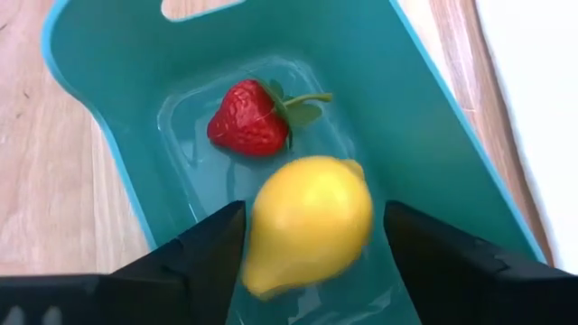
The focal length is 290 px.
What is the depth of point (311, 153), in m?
0.14
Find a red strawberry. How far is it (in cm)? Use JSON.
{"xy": [248, 118], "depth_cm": 11.5}
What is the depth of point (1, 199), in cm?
11.9
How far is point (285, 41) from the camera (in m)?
0.14
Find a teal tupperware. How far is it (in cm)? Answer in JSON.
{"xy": [118, 108], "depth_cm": 10.3}
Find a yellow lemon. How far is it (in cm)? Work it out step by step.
Position in the image: (312, 221)
Endpoints: (248, 240), (372, 199)
Size in the image = sqrt((372 - 248)^2 + (240 - 199)^2) = 131 px
Physical size: about 4.5 cm
Distance from the camera = focal length * physical size / size in the image = 290 * 4.5 / 131 = 10.0 cm
